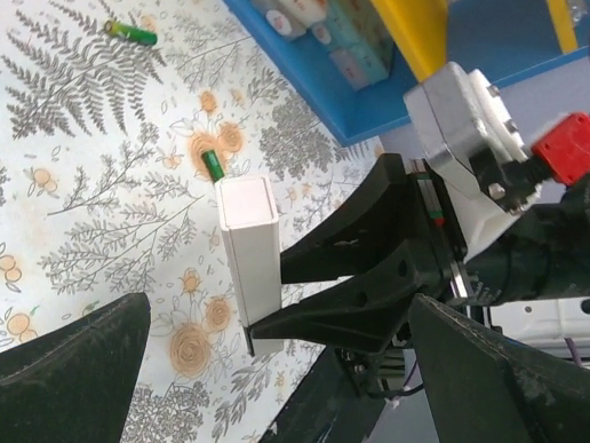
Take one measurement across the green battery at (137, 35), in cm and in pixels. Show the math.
Physical size ≈ 4.1 cm
Endpoints: (106, 26), (156, 41)
Size in the image = √((156 − 106)² + (41 − 26)²) = 52 px
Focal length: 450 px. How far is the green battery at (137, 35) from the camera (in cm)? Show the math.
Distance = focal length × physical size / size in the image = 450 × 4.1 / 52 = 35.5 cm
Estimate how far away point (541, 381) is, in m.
0.08
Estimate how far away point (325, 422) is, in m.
0.47
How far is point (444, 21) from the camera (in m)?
0.58
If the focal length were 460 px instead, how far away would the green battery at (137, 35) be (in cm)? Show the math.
Distance = focal length × physical size / size in the image = 460 × 4.1 / 52 = 36.3 cm
